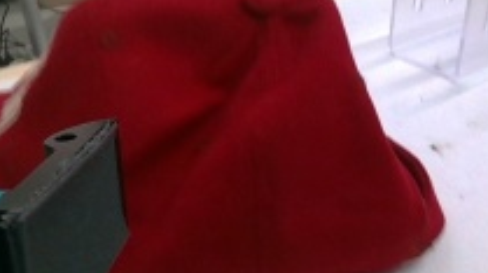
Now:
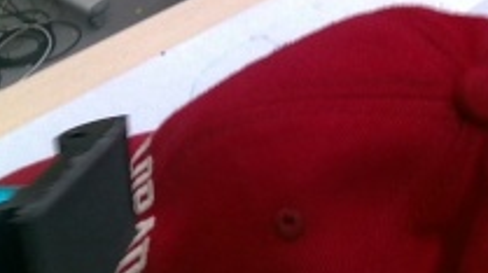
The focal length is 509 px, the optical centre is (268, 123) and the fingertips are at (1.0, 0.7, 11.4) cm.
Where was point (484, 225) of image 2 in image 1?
[251, 73]
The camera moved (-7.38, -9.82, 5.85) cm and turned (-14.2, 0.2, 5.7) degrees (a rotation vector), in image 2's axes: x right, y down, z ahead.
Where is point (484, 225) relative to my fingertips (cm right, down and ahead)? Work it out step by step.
In image 1: (251, 73)
Lens distortion: small
With the camera's turn undone = (251, 73) rotated by (14.2, -0.2, -5.7) degrees = (236, -58)
Shift in y = -58 - 225 = -283 px
Pixels from centre = -58 - 123 = -181 px
Depth = (focal length * move down - pixels from centre * move ahead) / shift = (509 * (-9.82) - (-181) * 5.85) / (-283) = (-4998.38 - (-1058.85)) / (-283) = -3939.53 / (-283) = 13.9 cm
Right of the camera = (x - centre x) * depth / focal length = (484 - 268) * 13.9 / 509 = 5.9 cm
Down from the camera = (y - centre y) * depth / focal length = (225 - 123) * 13.9 / 509 = 2.8 cm
Offset = (right, down, depth) - fingertips = (5.9, 2.8, 13.9) - (1.0, 0.7, 11.4) = (4.9, 2.1, 2.5) cm
Between the fingers? no
